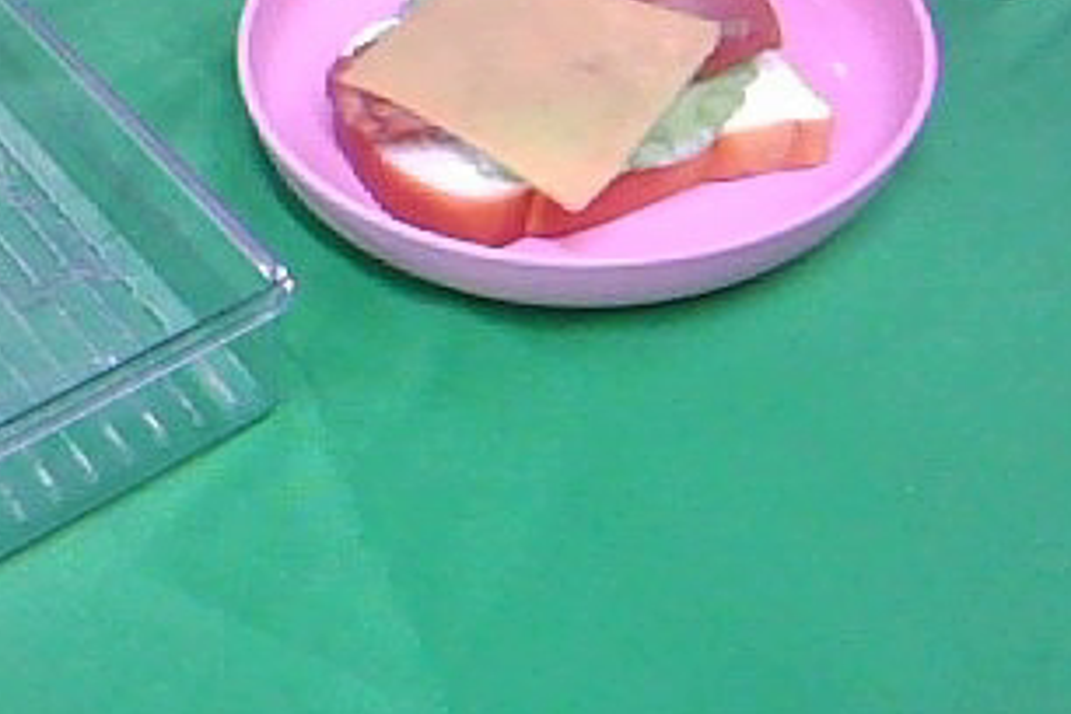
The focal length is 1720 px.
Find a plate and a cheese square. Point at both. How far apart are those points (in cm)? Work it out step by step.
Plate: at (848, 5), depth ≈ 55.1 cm
Cheese square: at (523, 57), depth ≈ 51.7 cm
Offset across the image ≈ 10.9 cm
Depth offset = 55.1 - 51.7 = 3.4 cm
Straight-line distance = √(offset across the image² + depth offset²) = √(10.9² + 3.4²) = 11.4 cm
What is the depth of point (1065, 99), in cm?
54.5
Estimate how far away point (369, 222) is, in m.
0.486
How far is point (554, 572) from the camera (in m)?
0.436
